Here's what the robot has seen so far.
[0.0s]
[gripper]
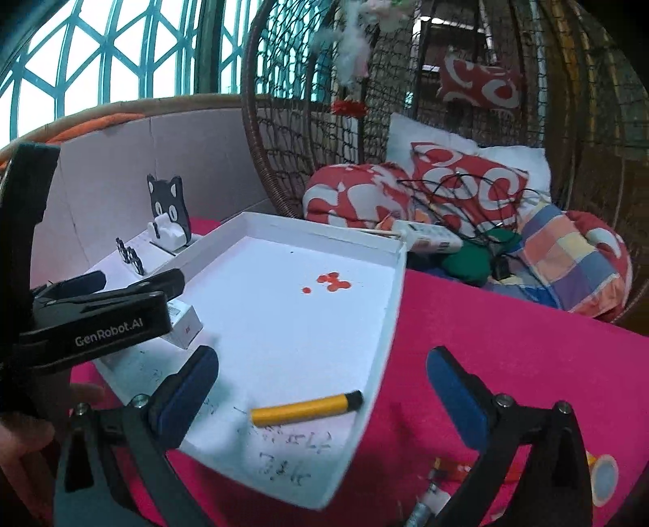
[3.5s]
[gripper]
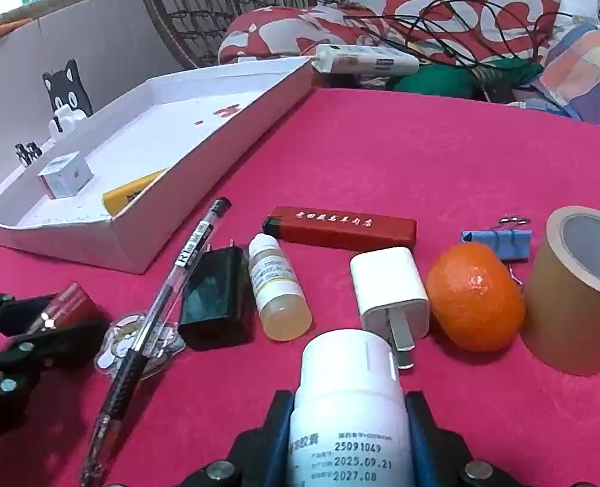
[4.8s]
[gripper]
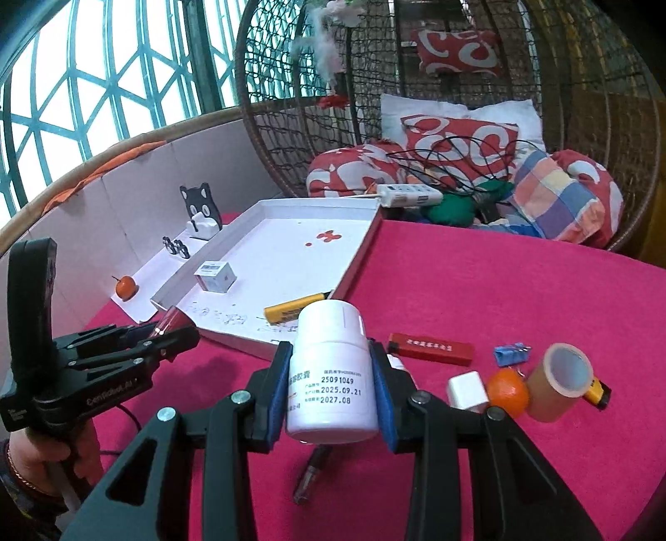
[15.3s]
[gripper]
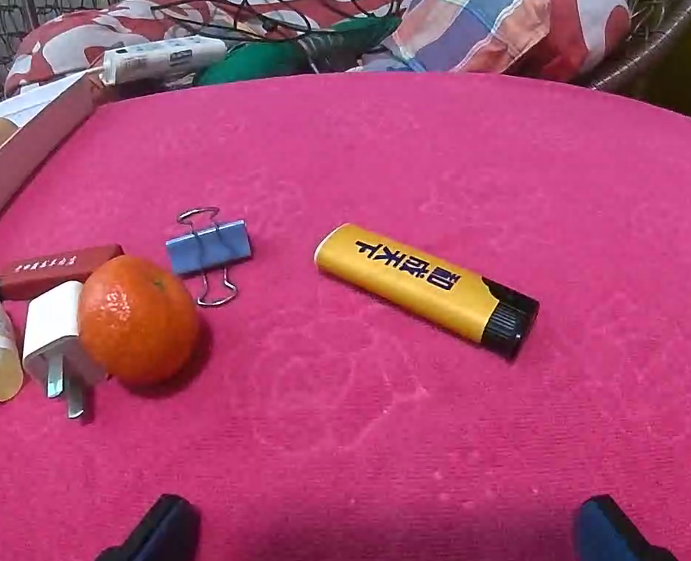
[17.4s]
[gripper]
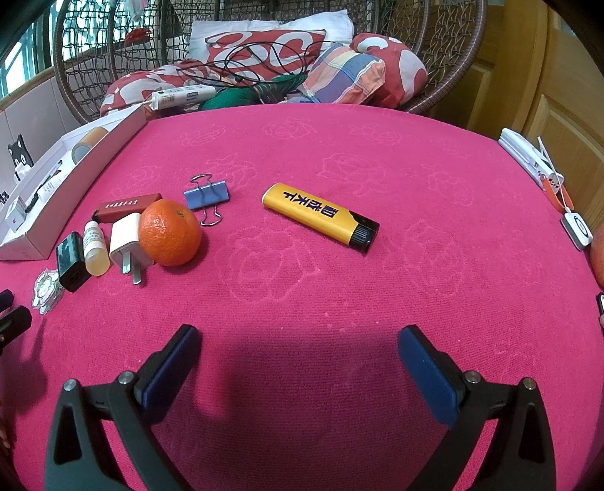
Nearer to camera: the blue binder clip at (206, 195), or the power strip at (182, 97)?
blue binder clip
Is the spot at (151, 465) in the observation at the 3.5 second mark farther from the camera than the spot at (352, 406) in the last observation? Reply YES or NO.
YES
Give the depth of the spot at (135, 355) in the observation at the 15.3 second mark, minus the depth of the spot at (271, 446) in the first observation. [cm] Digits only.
-2.5
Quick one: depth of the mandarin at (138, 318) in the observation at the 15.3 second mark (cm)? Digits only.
11.8
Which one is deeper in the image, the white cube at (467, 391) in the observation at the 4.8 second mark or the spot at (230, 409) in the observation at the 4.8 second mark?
white cube at (467, 391) in the observation at the 4.8 second mark
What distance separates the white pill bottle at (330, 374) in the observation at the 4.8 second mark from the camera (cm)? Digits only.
8.5
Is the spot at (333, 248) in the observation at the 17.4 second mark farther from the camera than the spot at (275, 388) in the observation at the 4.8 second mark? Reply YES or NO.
YES
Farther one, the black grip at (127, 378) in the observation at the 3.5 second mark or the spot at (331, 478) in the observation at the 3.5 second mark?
black grip at (127, 378) in the observation at the 3.5 second mark
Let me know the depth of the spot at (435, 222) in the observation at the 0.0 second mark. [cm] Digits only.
55.0
